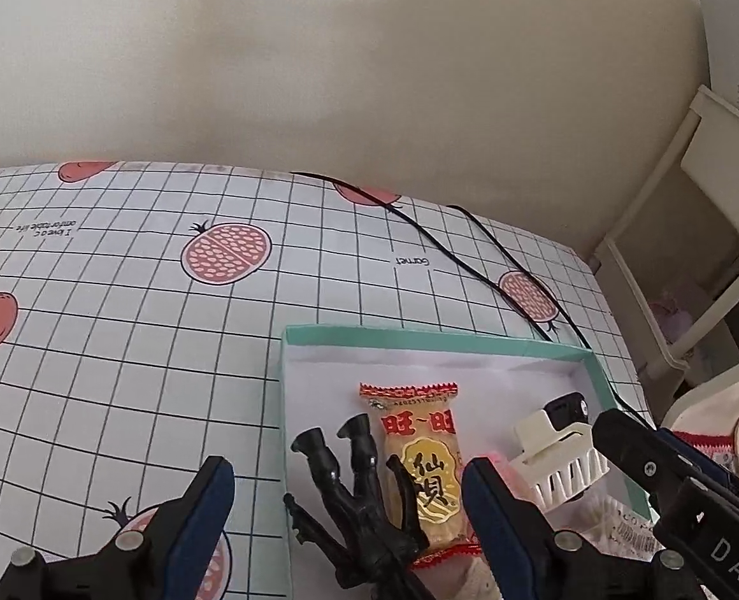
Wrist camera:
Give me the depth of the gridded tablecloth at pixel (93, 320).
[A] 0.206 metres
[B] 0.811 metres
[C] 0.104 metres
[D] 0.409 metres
A

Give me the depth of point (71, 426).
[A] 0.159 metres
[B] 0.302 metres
A

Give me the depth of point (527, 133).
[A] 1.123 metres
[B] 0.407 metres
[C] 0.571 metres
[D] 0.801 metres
B

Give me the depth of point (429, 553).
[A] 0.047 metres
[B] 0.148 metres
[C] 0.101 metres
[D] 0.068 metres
B

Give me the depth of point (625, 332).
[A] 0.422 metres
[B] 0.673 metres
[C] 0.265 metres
A

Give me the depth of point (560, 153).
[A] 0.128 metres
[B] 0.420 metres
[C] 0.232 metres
B

